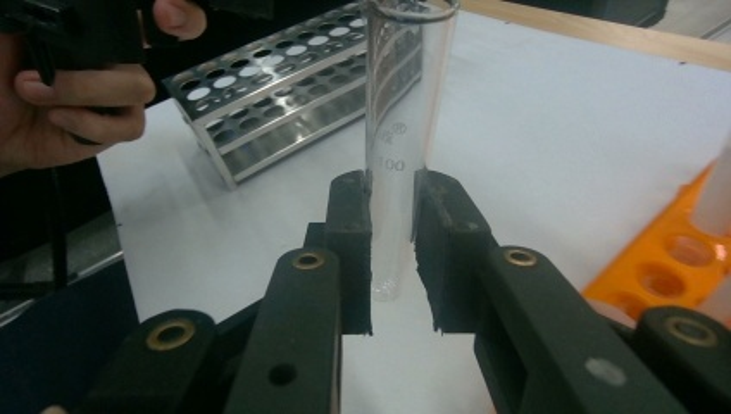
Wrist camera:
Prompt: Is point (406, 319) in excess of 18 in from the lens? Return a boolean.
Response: False

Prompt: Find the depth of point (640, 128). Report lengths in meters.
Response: Approx. 0.294 m

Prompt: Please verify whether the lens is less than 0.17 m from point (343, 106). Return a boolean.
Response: False

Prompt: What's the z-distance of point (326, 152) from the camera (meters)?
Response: Approx. 0.343 m

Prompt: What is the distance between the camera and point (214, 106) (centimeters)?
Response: Approx. 28.6 cm

